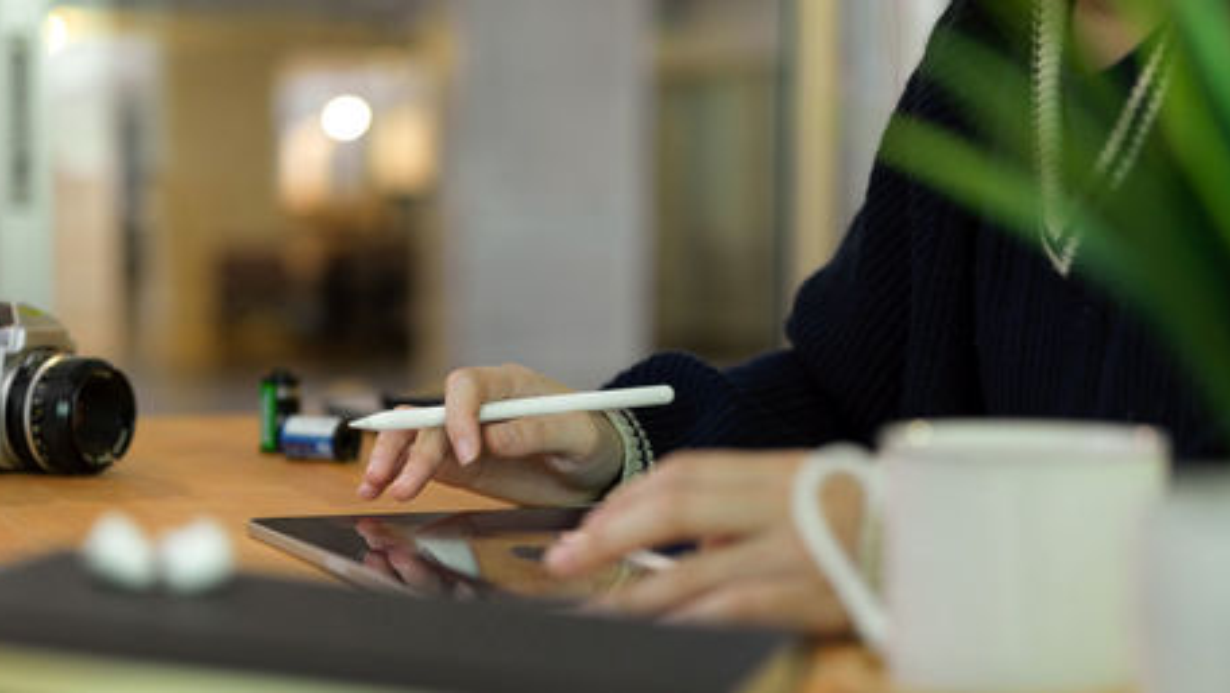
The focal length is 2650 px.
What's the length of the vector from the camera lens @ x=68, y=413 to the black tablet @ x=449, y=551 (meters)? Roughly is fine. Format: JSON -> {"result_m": 0.4}
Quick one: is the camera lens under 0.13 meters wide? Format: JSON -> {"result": true}
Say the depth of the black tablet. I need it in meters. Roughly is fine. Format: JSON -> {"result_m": 1.1}
